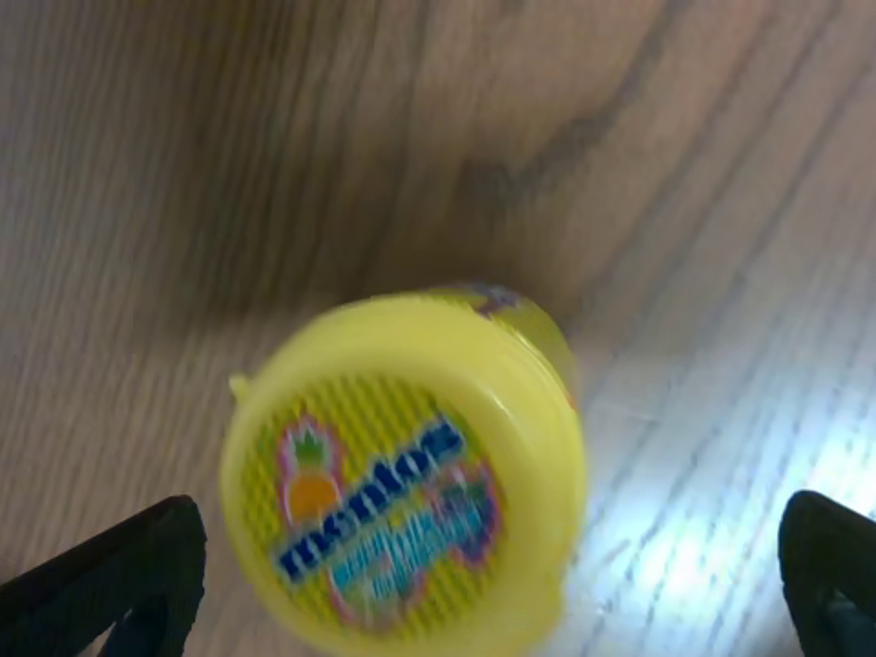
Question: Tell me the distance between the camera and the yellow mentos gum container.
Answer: It's roughly 78 millimetres from the lens.

